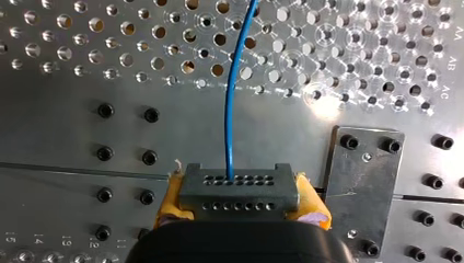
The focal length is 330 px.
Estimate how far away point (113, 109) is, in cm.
22.4
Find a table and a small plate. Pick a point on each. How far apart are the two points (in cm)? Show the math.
Table: pixel (66, 126), depth: about 22.6 cm
Small plate: pixel (363, 181), depth: about 24.1 cm
Gap across the image: about 21.3 cm
Depth gap = 24.1 - 22.6 = 1.5 cm
Straight-line distance = sqrt(gap across the image^2 + depth gap^2) = sqrt(21.3^2 + 1.5^2) = 21.4 cm
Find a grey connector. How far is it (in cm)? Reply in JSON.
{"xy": [238, 183], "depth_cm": 11.7}
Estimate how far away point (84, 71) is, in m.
0.219
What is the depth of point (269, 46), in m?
0.222
